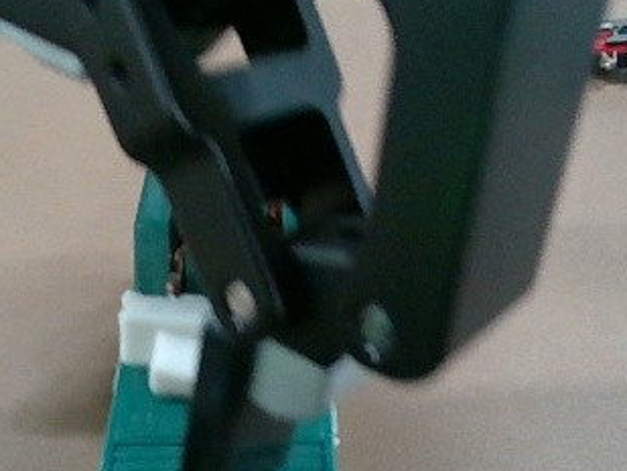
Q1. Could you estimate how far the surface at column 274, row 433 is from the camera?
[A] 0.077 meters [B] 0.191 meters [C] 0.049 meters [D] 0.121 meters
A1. D

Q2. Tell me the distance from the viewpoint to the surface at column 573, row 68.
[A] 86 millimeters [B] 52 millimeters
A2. A

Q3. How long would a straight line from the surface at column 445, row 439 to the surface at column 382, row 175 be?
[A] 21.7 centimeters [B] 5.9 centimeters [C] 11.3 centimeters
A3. C

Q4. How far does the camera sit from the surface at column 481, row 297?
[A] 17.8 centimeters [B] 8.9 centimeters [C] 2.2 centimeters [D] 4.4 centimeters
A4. B

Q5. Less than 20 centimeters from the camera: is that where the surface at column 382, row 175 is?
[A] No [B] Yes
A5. B

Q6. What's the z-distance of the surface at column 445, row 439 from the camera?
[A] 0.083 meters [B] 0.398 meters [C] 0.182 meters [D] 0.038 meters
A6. C

